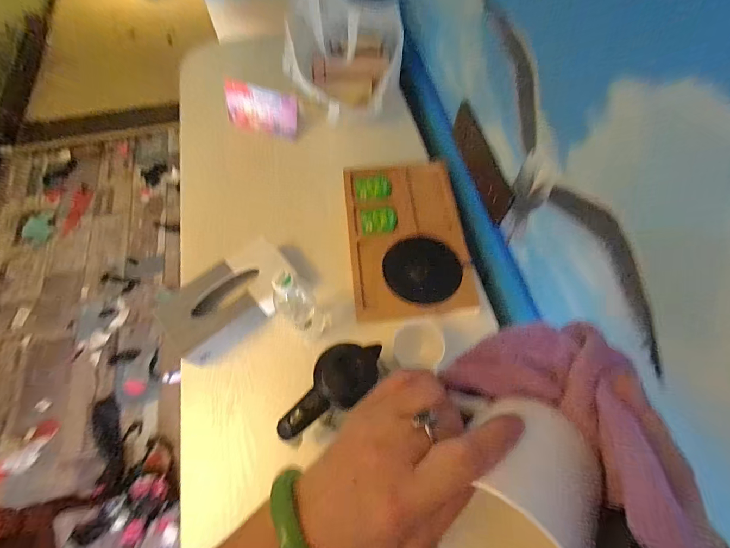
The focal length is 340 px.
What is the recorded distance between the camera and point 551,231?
1.704ft

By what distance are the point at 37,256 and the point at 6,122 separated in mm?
772

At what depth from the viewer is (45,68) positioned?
1890 mm

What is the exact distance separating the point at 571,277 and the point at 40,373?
168.4 cm

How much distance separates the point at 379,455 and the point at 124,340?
146.7cm

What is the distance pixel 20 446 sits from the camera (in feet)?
3.738

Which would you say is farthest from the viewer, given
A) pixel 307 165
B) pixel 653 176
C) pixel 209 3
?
pixel 209 3

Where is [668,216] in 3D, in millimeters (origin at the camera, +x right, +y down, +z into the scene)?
(303, -57, 342)

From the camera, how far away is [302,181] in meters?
0.806

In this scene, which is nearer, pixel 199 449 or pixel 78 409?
pixel 199 449

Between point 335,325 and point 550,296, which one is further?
point 335,325

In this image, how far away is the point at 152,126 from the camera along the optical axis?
171.5 centimetres

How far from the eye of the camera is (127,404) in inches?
47.36

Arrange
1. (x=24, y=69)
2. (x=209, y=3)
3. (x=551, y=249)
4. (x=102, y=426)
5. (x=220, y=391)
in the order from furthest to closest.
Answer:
1. (x=24, y=69)
2. (x=209, y=3)
3. (x=102, y=426)
4. (x=220, y=391)
5. (x=551, y=249)

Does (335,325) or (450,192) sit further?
(450,192)

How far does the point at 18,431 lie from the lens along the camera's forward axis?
1.154 meters

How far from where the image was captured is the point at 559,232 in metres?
0.501

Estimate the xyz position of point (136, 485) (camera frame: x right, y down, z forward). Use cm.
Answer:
(-74.2, 68.7, 111.5)

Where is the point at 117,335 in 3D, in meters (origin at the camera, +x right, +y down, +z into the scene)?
(-0.949, 0.236, 1.314)

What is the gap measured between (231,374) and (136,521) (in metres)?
0.895

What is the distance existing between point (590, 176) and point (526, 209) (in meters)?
0.138

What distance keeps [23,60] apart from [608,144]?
105.90 inches

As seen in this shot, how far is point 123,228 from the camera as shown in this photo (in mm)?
1520
